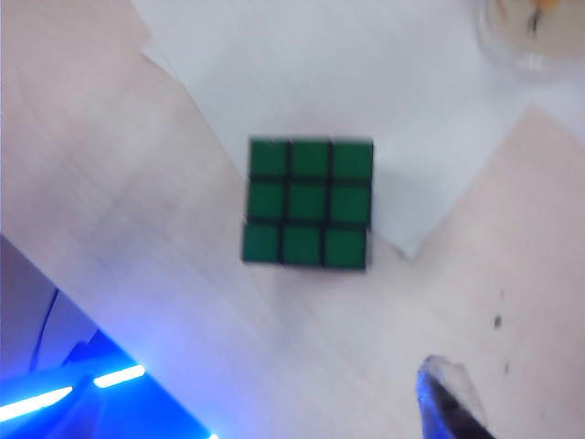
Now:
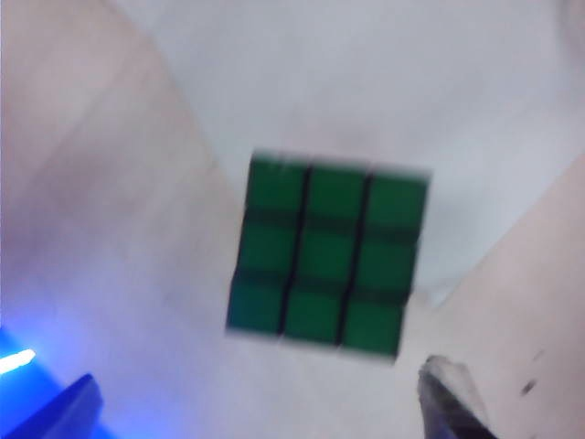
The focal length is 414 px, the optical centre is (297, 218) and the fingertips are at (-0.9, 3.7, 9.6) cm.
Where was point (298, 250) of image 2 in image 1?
[287, 199]
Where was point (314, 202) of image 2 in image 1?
[296, 165]
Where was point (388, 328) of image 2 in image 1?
[357, 249]
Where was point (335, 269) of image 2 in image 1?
[314, 210]
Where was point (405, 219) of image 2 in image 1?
[360, 171]
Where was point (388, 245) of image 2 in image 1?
[350, 190]
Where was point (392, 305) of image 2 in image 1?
[358, 232]
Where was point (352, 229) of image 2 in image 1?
[323, 181]
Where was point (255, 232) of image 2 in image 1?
[257, 189]
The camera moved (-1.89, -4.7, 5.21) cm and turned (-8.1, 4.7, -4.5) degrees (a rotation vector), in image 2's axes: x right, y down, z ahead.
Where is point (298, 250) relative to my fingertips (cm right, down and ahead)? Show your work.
In image 1: (287, 199)
Lens distortion: small
Without the rotation = (287, 199) rotated by (8.1, -4.7, 4.5) degrees = (256, 137)
Disparity in y = 137 - 250 = -113 px
Pixels from centre = 137 - 218 = -81 px
Depth = (focal length * move down - pixels from centre * move ahead) / disparity = (414 * (-4.7) - (-81) * 5.21) / (-113) = (-1945.8 - (-422.01)) / (-113) = -1523.79 / (-113) = 13.5 cm
Right of the camera = (x - centre x) * depth / focal length = (298 - 297) * 13.5 / 414 = 0.0 cm
Down from the camera = (y - centre y) * depth / focal length = (250 - 218) * 13.5 / 414 = 1.0 cm
Offset = (right, down, depth) - fingertips = (0.0, 1.0, 13.5) - (-0.9, 3.7, 9.6) = (0.9, -2.7, 3.9) cm
Between the fingers? no
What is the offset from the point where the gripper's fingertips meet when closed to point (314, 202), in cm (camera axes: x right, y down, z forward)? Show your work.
In image 1: (296, 165)
Lens distortion: small
Without the rotation = (296, 165) rotated by (8.1, -4.7, 4.5) degrees = (268, 102)
Disparity in y = 102 - 202 = -100 px
Pixels from centre = 102 - 218 = -116 px
Depth = (focal length * move down - pixels from centre * move ahead) / disparity = (414 * (-4.7) - (-116) * 5.21) / (-100) = (-1945.8 - (-604.36)) / (-100) = -1341.44 / (-100) = 13.4 cm
Right of the camera = (x - centre x) * depth / focal length = (314 - 297) * 13.4 / 414 = 0.6 cm
Down from the camera = (y - centre y) * depth / focal length = (202 - 218) * 13.4 / 414 = -0.5 cm
Offset = (right, down, depth) - fingertips = (0.6, -0.5, 13.4) - (-0.9, 3.7, 9.6) = (1.5, -4.2, 3.8) cm
Between the fingers? no
